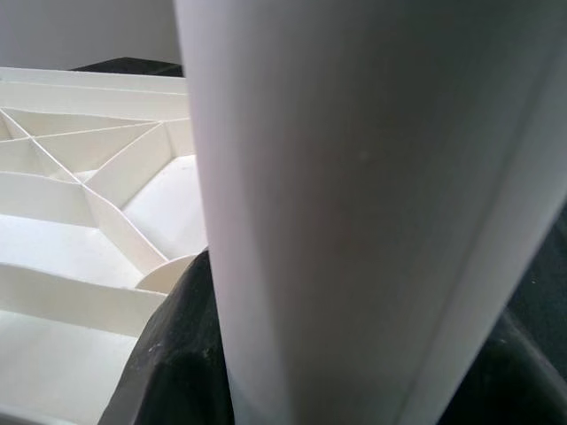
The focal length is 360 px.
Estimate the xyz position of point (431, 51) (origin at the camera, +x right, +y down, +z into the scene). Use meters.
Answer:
(0.017, -0.018, 0.042)

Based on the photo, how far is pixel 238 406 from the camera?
63 mm

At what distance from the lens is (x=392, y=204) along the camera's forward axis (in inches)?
1.95

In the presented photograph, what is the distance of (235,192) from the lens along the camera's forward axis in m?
0.06

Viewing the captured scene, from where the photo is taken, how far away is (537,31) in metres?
0.04

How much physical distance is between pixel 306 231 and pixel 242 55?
0.085 feet

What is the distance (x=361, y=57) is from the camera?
0.04 meters

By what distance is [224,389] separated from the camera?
2.39 inches

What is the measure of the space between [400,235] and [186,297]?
0.04 metres

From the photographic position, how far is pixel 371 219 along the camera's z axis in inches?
2.00

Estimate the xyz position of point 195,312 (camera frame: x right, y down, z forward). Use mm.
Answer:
(-16, 18, 63)

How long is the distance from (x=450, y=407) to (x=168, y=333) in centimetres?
5.1

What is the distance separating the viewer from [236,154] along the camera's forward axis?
0.175 feet

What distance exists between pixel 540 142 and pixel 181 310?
0.06m

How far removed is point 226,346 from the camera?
0.06 metres

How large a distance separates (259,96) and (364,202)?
2.0cm

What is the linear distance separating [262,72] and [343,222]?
23 millimetres

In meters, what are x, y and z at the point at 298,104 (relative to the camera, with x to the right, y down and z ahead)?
(0.002, -0.014, 0.047)
